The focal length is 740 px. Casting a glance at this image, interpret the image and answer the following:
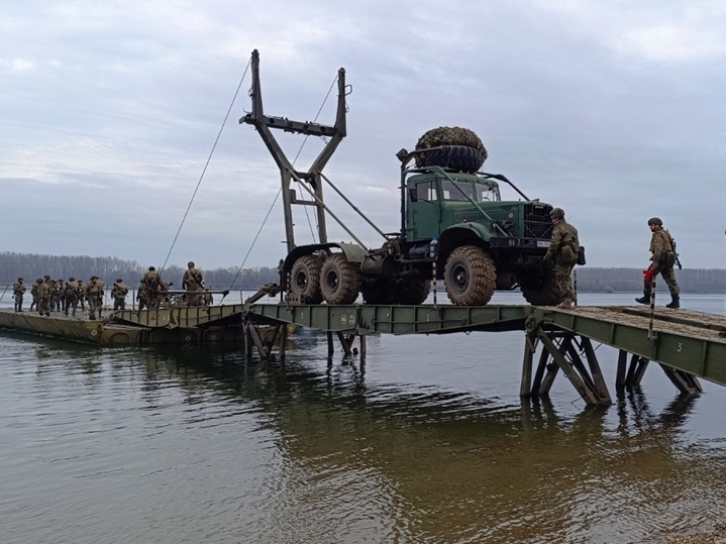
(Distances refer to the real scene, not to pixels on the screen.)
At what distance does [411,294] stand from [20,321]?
68.6ft

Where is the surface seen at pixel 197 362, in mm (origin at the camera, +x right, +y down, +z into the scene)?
(-4544, 2518, 21188)

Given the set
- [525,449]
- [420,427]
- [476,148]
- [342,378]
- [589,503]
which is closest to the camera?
[589,503]

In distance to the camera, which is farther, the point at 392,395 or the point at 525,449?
the point at 392,395

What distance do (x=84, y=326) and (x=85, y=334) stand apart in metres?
0.34

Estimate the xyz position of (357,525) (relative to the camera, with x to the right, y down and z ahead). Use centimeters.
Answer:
(-4, 226, 667)

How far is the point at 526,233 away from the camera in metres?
12.6

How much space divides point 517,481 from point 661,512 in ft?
5.55

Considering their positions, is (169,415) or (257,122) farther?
(257,122)

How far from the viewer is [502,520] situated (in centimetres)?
652

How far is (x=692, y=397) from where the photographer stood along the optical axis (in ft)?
45.3

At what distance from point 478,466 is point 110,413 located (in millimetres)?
7202

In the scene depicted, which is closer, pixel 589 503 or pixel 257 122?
pixel 589 503

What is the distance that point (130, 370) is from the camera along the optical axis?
19.3 m

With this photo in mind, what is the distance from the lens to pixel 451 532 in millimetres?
6303

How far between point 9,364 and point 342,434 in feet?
44.7

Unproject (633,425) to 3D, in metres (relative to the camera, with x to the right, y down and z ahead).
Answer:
(4.11, 2.34, 10.98)

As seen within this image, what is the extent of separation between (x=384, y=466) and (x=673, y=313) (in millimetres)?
5917

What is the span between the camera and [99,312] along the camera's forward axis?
29443 mm

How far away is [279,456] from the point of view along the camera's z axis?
9559 mm

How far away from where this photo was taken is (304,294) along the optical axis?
57.1 ft

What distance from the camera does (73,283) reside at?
33606 millimetres

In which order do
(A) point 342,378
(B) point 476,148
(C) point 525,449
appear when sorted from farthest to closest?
(A) point 342,378
(B) point 476,148
(C) point 525,449
